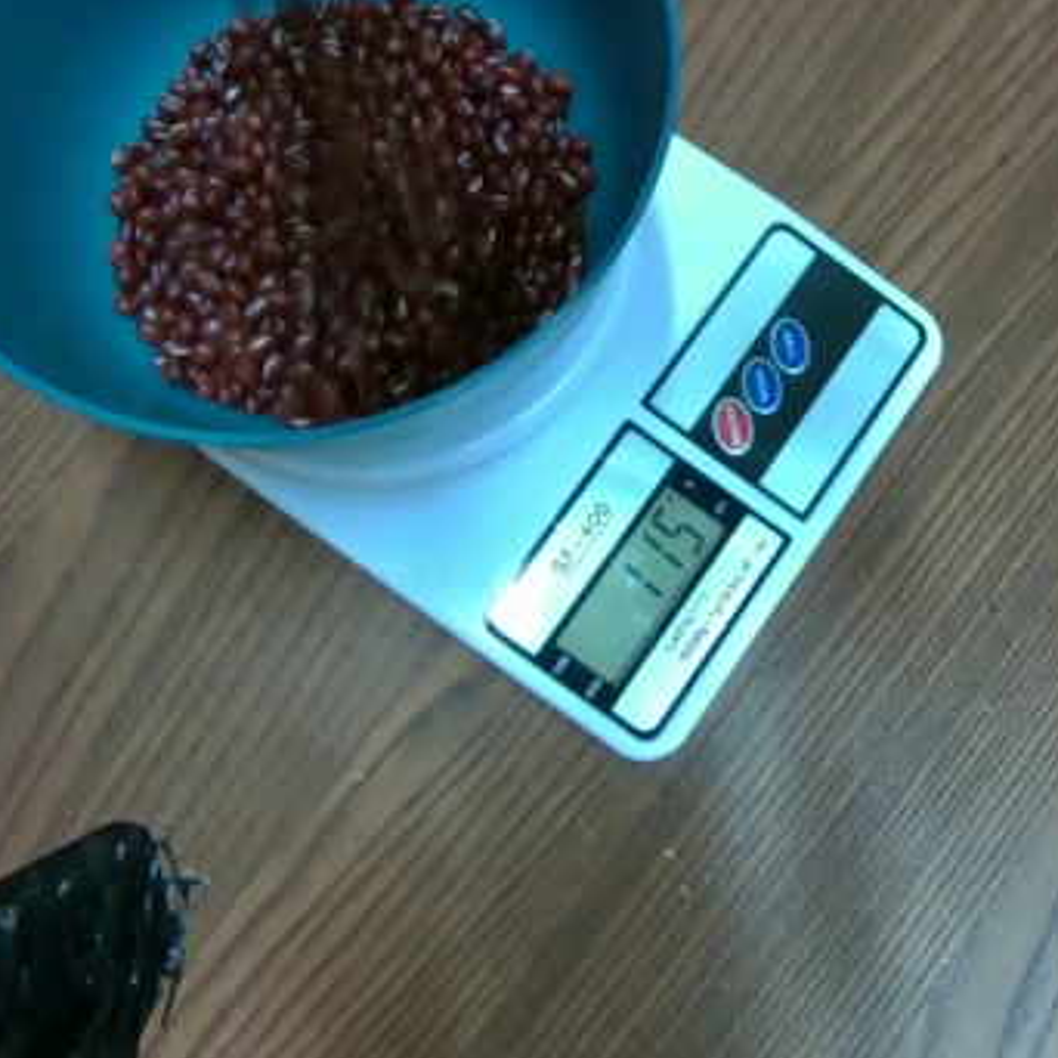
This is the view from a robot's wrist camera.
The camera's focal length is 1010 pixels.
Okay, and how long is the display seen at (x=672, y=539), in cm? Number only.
5.0
